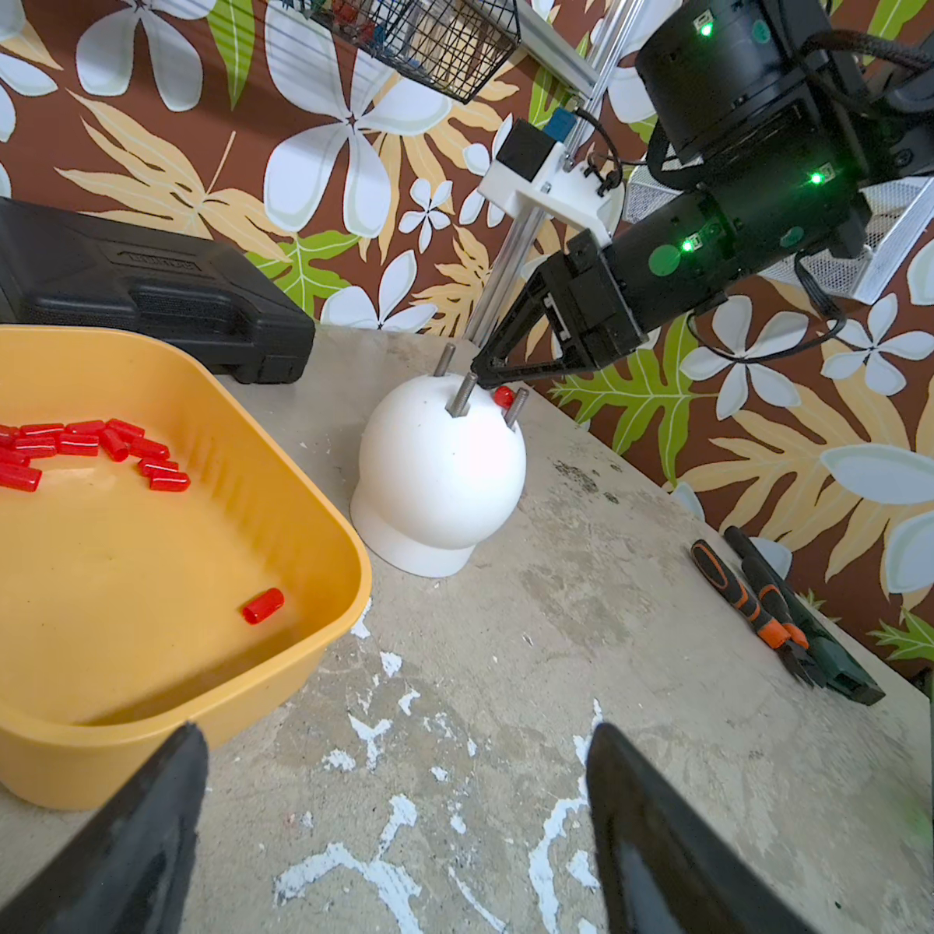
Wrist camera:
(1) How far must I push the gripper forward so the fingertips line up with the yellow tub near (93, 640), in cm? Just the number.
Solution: 11.5
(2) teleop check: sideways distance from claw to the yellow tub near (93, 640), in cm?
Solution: 14.0 left
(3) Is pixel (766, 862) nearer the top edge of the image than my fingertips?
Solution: no
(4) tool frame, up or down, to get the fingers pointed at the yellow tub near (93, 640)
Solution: down
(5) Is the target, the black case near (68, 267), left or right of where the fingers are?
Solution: left
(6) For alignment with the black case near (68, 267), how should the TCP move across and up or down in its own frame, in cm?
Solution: 24.0 left, 3.3 up
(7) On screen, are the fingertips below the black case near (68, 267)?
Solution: yes
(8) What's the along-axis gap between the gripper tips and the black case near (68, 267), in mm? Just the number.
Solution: 332
